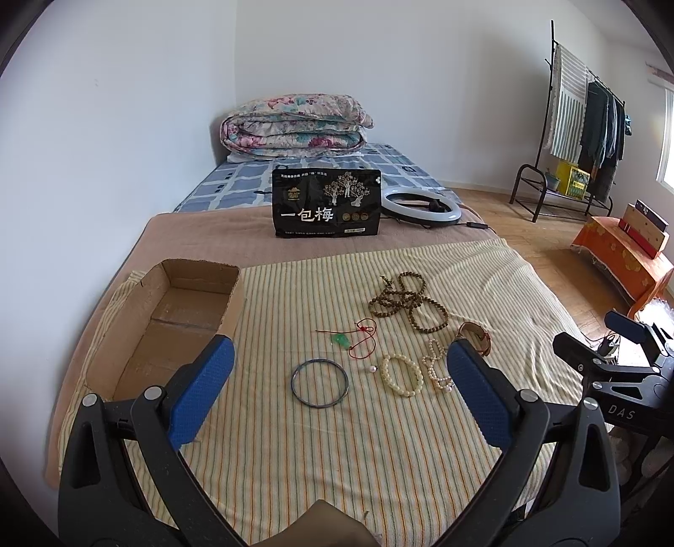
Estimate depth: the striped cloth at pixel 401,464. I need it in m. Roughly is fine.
Approx. 0.22 meters
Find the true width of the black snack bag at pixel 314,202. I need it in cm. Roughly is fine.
Approx. 15 centimeters
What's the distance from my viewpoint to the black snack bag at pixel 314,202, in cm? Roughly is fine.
Approx. 54 centimeters
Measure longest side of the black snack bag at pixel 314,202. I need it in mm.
Approx. 234 millimeters
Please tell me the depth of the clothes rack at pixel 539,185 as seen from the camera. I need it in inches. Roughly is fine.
Approx. 60 inches
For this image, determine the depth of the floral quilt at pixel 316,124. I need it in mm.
Approx. 1109 millimeters
